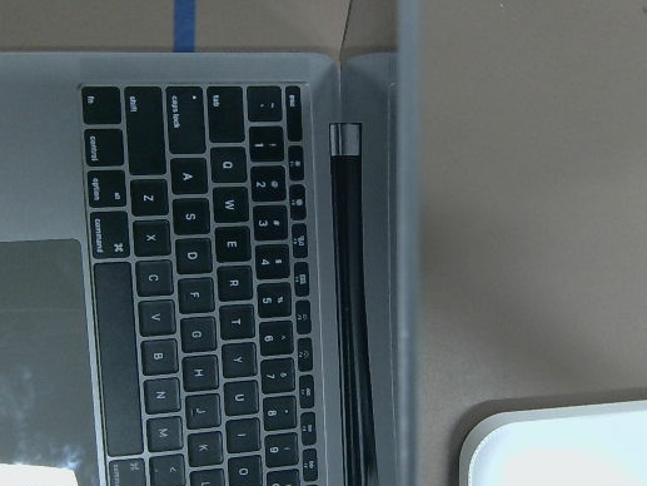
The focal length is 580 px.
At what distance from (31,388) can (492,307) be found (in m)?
0.24

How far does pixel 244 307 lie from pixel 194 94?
0.347 ft

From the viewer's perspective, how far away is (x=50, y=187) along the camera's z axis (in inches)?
10.86

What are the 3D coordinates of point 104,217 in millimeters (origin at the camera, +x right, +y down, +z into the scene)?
(-103, -12, 280)

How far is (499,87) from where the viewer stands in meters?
0.31

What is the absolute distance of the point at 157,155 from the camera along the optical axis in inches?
11.01

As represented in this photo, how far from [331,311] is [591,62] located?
197 millimetres

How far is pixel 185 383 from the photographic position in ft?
0.97

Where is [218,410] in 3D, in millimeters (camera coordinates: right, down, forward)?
(-54, 86, 299)

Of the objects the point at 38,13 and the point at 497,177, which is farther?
the point at 497,177

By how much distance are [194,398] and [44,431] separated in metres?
0.07

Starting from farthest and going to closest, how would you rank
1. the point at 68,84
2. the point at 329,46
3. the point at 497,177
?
the point at 497,177, the point at 329,46, the point at 68,84

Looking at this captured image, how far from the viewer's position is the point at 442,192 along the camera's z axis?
310mm

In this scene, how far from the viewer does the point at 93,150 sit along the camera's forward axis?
276 mm

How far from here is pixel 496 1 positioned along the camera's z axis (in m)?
0.30

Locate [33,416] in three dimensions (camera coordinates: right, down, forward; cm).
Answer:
(-14.2, 8.5, 28.9)

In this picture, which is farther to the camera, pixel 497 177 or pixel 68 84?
pixel 497 177

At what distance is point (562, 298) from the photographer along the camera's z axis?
32.8 centimetres

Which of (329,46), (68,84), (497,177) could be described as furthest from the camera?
(497,177)

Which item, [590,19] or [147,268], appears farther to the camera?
[590,19]

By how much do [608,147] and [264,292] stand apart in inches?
8.18

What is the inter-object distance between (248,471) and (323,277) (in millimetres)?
110

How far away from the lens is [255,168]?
287mm
